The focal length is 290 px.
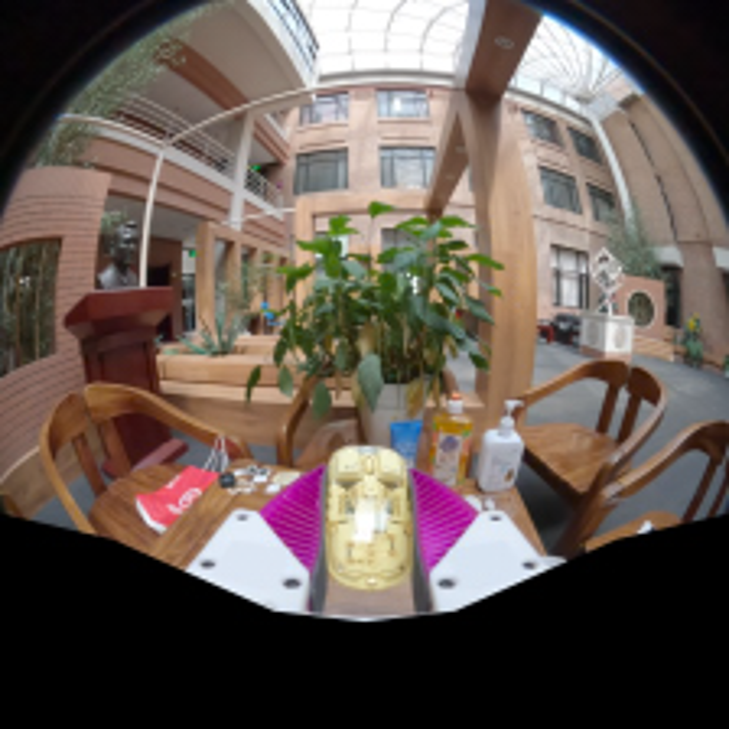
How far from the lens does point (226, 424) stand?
70.04 inches

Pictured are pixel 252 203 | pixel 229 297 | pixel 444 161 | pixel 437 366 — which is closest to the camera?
pixel 437 366

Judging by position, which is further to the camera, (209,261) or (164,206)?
(209,261)

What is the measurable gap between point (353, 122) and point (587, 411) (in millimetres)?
9154

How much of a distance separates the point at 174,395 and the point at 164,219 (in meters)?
4.991

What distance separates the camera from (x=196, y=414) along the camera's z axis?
71.22 inches

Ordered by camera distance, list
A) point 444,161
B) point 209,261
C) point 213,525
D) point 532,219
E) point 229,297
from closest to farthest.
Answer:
point 213,525 < point 532,219 < point 444,161 < point 209,261 < point 229,297

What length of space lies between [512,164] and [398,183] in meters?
6.541

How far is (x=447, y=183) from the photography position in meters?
2.995

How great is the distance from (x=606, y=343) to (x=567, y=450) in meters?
4.465

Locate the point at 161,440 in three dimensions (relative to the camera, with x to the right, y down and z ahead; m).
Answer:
(-1.328, 0.504, 1.445)

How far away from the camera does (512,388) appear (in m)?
1.524

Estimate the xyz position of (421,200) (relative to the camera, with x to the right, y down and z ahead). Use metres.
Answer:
(0.933, -2.704, 4.094)

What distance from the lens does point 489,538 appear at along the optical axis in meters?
0.080

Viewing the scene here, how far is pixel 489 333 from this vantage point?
1507 millimetres

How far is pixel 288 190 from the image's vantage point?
23.405 feet

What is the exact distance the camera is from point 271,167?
22.722ft

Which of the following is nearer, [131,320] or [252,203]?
[131,320]

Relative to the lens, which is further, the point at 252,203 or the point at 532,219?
the point at 252,203

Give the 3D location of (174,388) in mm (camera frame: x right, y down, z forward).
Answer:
(-1546, 205, 1923)

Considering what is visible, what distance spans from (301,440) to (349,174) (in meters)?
7.797

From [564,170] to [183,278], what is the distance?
1118.1 centimetres

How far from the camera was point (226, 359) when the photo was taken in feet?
7.603
